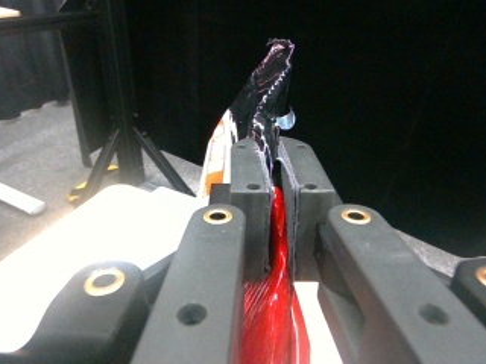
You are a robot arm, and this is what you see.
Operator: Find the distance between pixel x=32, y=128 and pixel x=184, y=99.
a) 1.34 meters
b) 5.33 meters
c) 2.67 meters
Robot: a
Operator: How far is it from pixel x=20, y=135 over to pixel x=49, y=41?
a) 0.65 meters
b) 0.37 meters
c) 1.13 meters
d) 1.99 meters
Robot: a
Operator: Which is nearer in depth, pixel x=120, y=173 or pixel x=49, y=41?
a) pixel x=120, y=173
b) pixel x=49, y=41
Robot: a
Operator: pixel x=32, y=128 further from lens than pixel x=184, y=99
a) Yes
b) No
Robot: a
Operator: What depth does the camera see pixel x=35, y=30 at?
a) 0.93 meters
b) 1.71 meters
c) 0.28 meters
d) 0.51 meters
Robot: a
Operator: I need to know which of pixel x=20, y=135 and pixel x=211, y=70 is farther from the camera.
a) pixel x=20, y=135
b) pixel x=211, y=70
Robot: a
